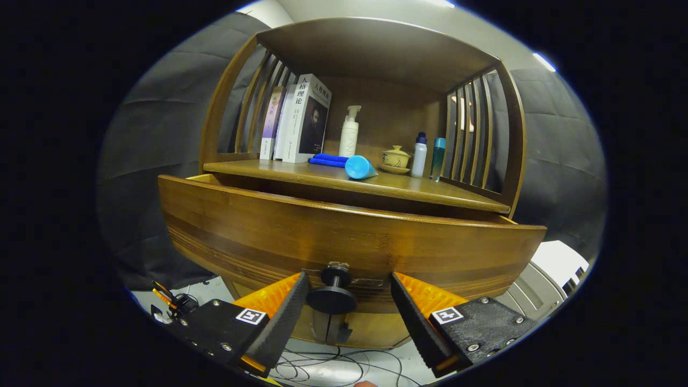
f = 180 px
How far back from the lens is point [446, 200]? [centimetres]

19.9 cm

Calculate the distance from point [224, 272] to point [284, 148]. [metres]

0.321 m

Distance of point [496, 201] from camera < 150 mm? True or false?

False

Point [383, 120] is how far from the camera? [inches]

19.6 in

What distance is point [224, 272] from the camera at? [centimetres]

15.6 cm

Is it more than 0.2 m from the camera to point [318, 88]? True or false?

True

